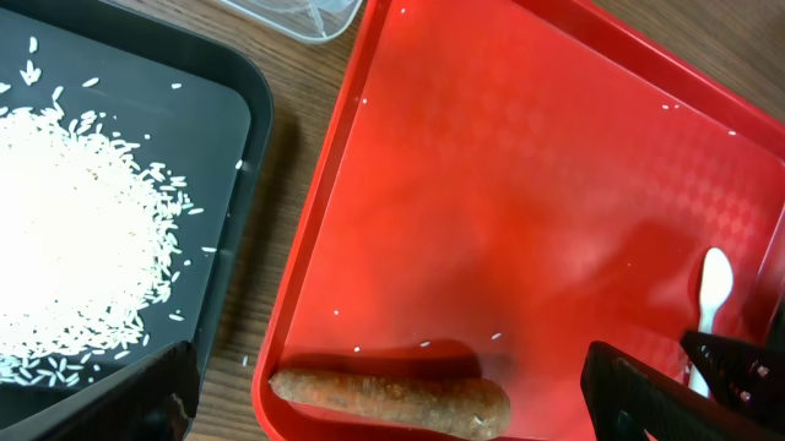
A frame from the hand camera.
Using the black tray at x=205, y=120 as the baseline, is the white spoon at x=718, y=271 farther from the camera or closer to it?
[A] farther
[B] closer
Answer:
A
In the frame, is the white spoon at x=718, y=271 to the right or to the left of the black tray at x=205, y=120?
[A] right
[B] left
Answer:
A
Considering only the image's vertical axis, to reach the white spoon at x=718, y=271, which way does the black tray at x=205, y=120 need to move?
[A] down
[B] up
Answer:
A
